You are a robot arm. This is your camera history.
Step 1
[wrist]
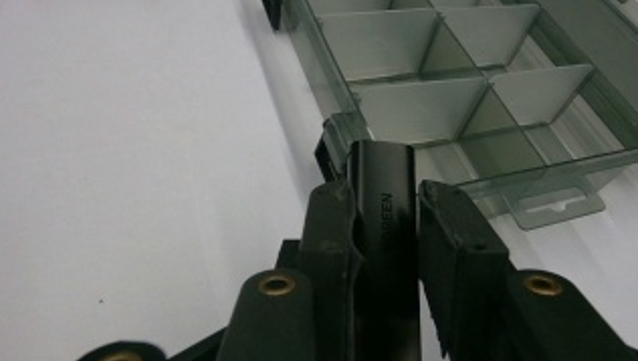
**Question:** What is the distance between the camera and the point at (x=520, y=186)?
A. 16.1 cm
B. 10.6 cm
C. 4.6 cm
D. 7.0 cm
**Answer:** A

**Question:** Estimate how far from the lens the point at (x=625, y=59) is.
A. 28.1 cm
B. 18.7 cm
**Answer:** A

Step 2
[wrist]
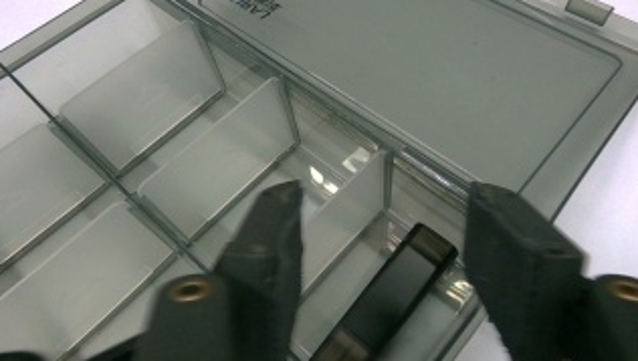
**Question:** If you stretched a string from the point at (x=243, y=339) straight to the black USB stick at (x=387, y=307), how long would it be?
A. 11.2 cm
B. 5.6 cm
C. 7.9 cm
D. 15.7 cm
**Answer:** C

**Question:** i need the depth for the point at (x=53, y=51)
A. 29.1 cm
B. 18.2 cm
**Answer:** B

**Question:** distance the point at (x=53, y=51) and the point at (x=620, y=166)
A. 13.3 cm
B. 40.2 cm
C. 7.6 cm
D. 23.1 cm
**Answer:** D

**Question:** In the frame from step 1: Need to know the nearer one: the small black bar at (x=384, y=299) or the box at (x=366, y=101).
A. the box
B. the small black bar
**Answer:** B

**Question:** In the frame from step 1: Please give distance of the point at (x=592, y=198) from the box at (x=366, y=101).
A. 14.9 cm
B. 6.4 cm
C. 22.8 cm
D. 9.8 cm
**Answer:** D

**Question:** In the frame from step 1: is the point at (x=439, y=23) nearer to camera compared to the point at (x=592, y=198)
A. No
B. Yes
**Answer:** A

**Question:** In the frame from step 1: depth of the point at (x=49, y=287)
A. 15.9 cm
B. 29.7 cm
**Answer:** A

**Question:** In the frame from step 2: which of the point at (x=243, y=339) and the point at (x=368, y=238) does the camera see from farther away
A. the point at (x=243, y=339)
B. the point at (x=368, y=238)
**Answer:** B

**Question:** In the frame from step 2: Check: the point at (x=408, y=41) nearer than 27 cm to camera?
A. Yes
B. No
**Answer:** A

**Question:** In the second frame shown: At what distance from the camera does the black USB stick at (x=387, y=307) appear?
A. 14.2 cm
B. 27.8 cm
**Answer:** A

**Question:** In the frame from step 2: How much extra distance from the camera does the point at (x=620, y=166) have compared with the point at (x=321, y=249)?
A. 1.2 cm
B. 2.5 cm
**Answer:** B

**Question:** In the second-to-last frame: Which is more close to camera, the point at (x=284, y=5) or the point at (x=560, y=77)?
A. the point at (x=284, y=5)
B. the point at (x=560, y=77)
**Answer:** B

